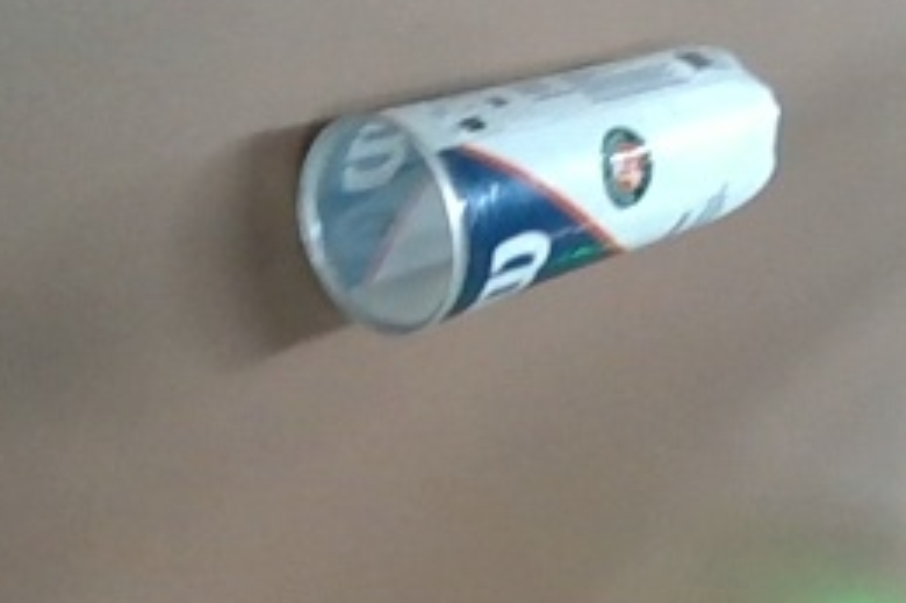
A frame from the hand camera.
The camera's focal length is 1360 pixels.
### I'd like to know the width of the tennis can.
72 millimetres.

### From where this photo was taken, how far away is the tennis can?
470 millimetres.

